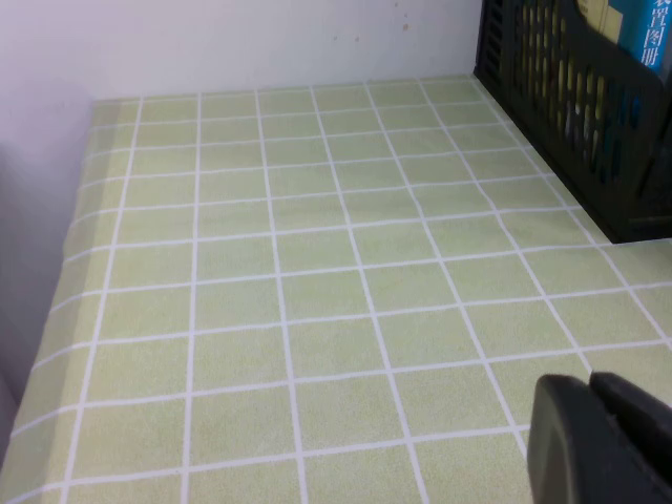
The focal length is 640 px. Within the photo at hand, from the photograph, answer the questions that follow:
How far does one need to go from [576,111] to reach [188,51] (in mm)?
319

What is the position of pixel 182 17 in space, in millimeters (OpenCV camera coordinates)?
(-128, -198, 528)

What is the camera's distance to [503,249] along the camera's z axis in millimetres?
390

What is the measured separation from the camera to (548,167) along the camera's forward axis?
465 mm

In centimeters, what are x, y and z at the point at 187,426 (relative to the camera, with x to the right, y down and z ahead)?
(-6.8, 7.6, 28.9)

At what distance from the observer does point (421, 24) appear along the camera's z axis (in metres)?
0.564

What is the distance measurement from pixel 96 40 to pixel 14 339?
34.6cm

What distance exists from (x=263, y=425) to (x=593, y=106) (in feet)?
0.930

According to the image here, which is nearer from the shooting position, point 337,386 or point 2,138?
point 337,386

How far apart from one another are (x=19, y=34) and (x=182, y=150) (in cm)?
16.8

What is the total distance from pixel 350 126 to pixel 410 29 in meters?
0.119

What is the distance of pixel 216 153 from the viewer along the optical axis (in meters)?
0.484

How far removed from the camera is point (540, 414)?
112 millimetres

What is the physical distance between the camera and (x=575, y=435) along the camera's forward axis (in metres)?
0.091

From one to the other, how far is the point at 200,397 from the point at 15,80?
0.374 meters

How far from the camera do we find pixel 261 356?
32.2 centimetres

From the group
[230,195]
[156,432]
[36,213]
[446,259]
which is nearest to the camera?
[156,432]

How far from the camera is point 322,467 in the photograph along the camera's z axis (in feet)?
0.894

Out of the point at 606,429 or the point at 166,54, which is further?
the point at 166,54

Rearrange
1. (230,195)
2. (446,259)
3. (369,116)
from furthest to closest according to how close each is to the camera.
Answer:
(369,116) → (230,195) → (446,259)

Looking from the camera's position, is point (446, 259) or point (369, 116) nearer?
point (446, 259)

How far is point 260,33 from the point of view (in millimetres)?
546

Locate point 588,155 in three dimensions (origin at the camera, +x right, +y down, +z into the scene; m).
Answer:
(0.161, -0.066, 0.415)
